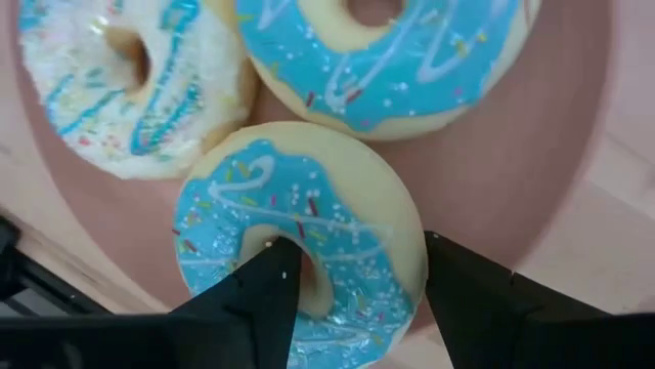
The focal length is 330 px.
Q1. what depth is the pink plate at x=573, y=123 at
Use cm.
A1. about 10.8 cm

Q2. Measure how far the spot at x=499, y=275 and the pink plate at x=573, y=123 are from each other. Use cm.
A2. about 6.9 cm

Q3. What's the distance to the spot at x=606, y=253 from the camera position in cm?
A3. about 11.7 cm

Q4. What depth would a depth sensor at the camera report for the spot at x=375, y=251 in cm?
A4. about 8.5 cm

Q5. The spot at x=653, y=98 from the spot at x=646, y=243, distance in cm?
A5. about 4.9 cm

